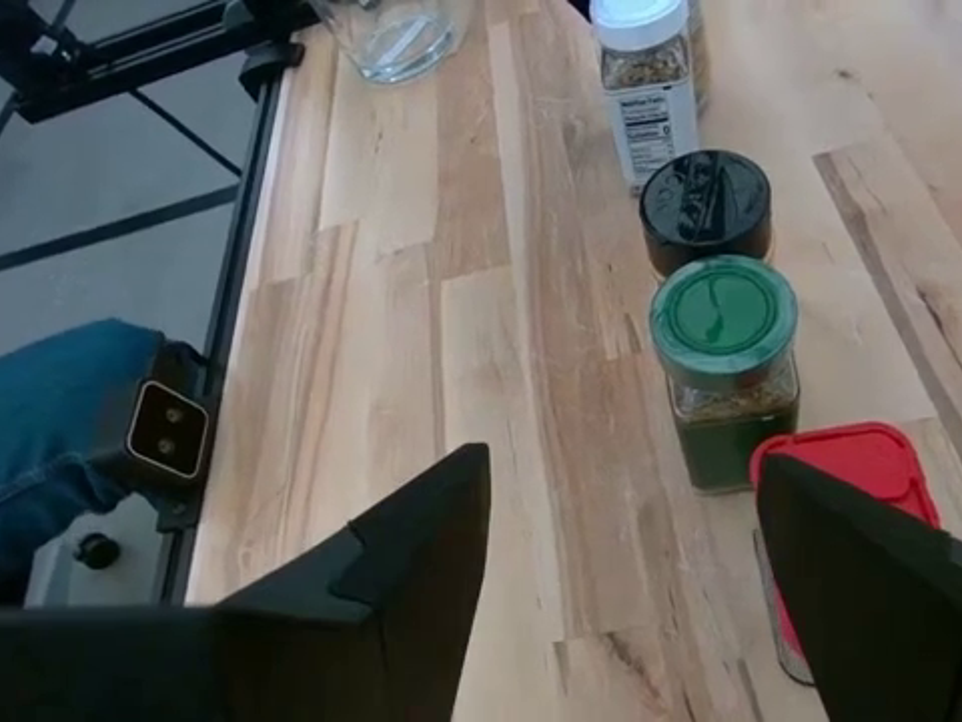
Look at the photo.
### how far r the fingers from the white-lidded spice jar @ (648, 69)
around 246 millimetres

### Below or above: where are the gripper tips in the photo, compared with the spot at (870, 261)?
below

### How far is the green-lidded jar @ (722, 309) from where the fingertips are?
around 106 millimetres

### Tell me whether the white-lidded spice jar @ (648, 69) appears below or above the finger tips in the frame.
above

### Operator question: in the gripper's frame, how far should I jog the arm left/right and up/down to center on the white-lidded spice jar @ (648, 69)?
right 26 millimetres and up 79 millimetres

